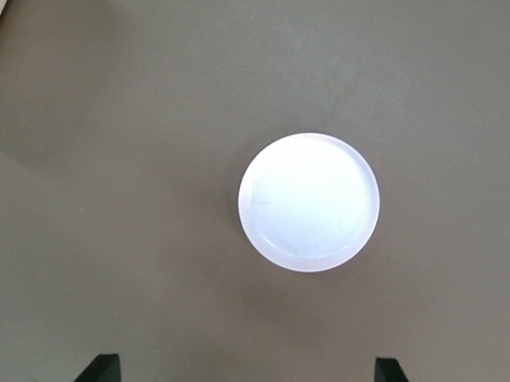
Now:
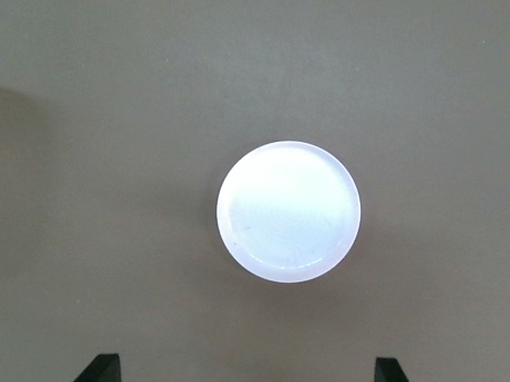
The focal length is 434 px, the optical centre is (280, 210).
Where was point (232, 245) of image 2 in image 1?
[245, 213]
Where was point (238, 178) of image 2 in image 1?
[274, 154]
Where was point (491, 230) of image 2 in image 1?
[483, 290]
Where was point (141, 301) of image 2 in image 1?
[140, 231]
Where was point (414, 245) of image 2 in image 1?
[409, 276]
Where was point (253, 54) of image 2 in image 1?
[334, 44]
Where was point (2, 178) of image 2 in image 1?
[54, 68]
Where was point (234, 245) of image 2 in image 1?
[247, 214]
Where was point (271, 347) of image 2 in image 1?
[243, 319]
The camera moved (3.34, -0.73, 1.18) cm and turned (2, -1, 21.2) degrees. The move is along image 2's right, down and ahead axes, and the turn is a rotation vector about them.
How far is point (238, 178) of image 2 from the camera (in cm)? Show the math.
Same point in image 1: (274, 154)
Lens distortion: small
Corrected for the turn = (274, 154) rotated by (-2, 1, -21.2) degrees = (264, 174)
Parallax in x = 264 - 238 = 26 px
Pixels from centre = 264 - 280 = -16 px
Depth = (focal length × move right - pixels from centre × move ahead) / parallax = (434 × 3.34 - (-16) × 1.18) / 26 = (1449.56 - (-18.88)) / 26 = 1468.44 / 26 = 56.5 cm
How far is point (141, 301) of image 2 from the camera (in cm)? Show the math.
Same point in image 1: (140, 231)
Lens distortion: small
Corrected for the turn = (140, 231) rotated by (-2, 1, -21.2) degrees = (167, 294)
Parallax in x = 167 - 141 = 26 px
Pixels from centre = 167 - 280 = -113 px
Depth = (focal length × move right - pixels from centre × move ahead) / parallax = (434 × 3.34 - (-113) × 1.18) / 26 = (1449.56 - (-133.34)) / 26 = 1582.9 / 26 = 60.9 cm
